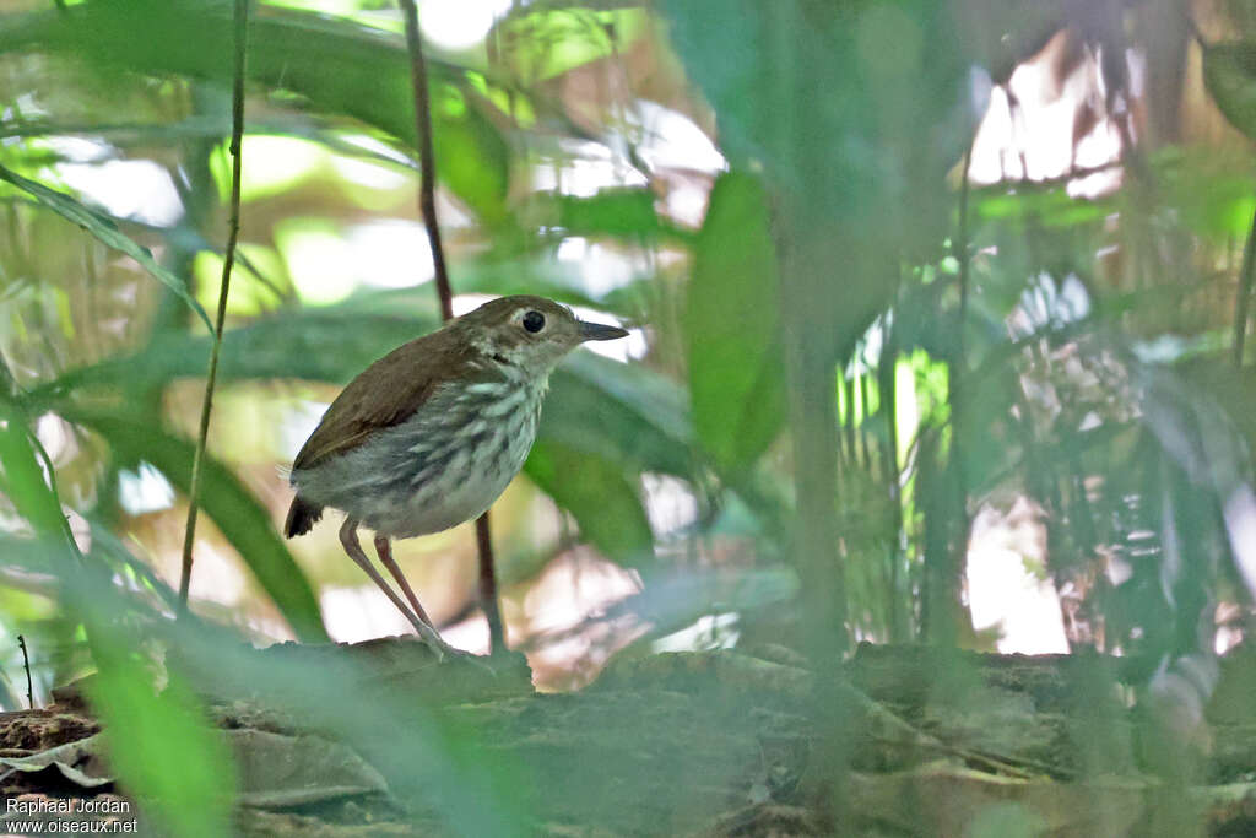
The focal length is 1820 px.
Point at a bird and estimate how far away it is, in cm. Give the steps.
Pixel: (434, 432)
Opposite edges: (297, 535), (556, 304)
Span in pixels = √((556 − 297)² + (535 − 304)²) = 347 px
Real span ≈ 11.5 cm
Distance from the camera = focal length × real span / span in pixels = 1820 × 11.5 / 347 = 60.3 cm
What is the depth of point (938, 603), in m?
0.348
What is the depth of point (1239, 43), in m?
0.378
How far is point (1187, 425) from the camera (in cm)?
35.8
